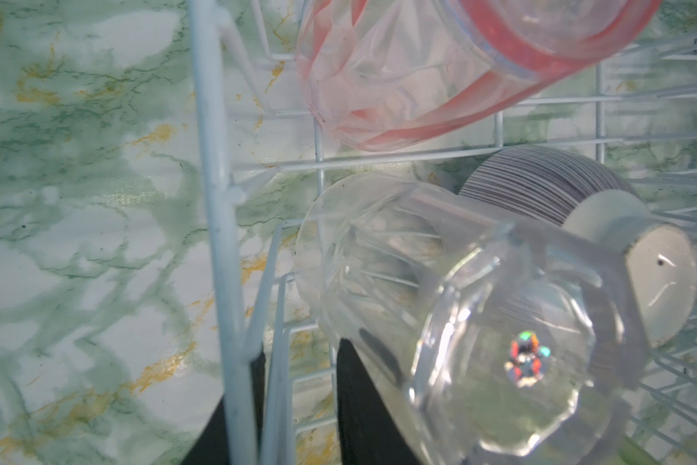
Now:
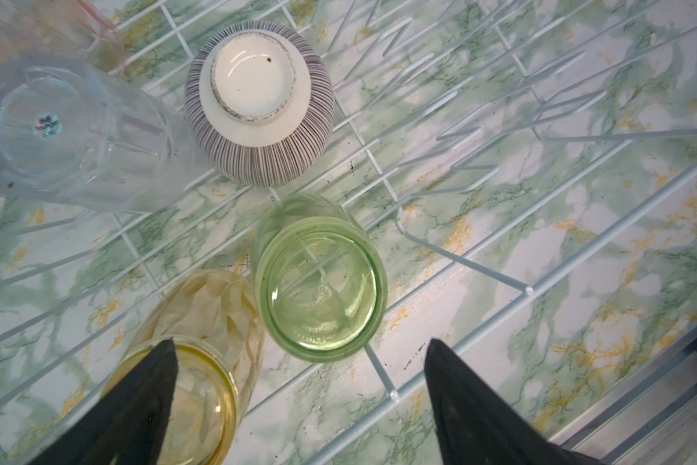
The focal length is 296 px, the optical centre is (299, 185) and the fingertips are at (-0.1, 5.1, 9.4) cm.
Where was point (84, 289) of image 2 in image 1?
[235, 226]
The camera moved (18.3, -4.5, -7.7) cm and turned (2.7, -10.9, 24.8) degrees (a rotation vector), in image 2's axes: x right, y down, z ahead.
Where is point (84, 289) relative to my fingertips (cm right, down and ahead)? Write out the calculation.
Same point in image 1: (235, 226)
Lens distortion: small
Without the rotation = (235, 226) rotated by (-2.7, 10.9, -24.8) degrees = (316, 250)
Parallax in x = 316 − 84 = 232 px
Pixels from centre = 316 − 299 = 17 px
Depth = (focal length × move right − pixels from centre × move ahead) ÷ parallax = (296 × 18.3 − 17 × (-7.7)) ÷ 232 = (5416.8 − (-130.9)) ÷ 232 = 5547.7 ÷ 232 = 23.9 cm
Right of the camera ≈ -17.5 cm
Down from the camera ≈ 7.9 cm
From the fingertips = (right, down, depth) − fingertips = (-17.5, 7.9, 23.9) − (-0.1, 5.1, 9.4) = (-17.4, 2.8, 14.5) cm
Would closing now pinch that exact spot? no
